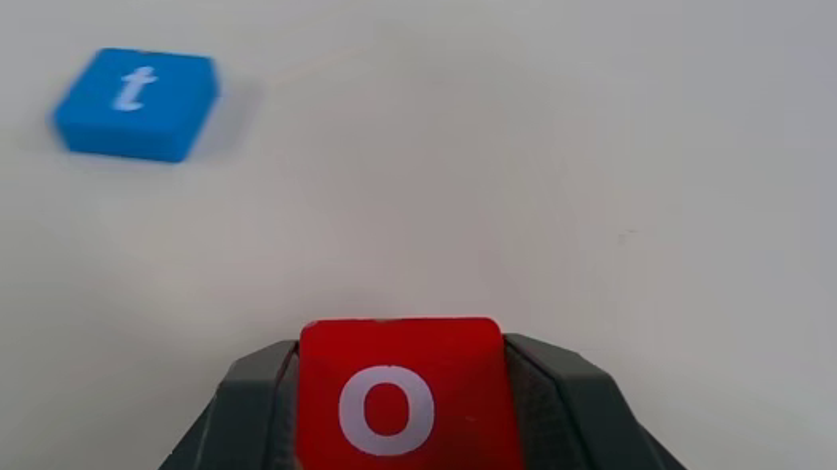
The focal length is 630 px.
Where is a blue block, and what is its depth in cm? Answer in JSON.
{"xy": [141, 104], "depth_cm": 16.0}
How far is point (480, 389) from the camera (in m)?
0.092
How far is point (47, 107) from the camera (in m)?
0.176
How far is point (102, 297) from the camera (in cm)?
13.6
